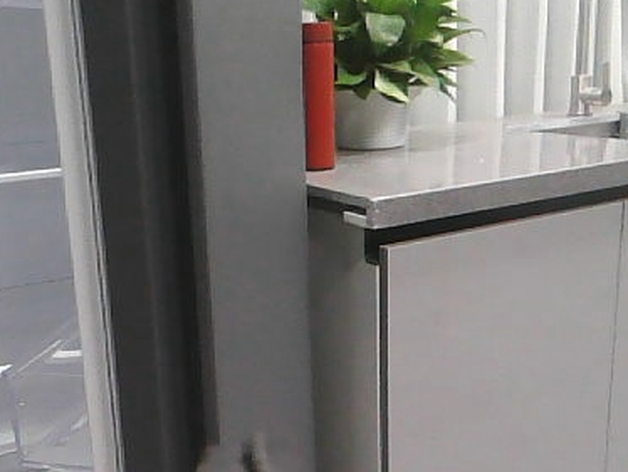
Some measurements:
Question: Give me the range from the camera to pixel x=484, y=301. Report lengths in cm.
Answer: 132.2 centimeters

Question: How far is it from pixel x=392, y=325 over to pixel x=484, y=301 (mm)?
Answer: 187 millimeters

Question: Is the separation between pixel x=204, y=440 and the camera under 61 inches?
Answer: Yes

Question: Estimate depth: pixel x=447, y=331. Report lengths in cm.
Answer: 128.7 centimeters

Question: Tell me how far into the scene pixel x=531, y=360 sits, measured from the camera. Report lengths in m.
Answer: 1.403 meters

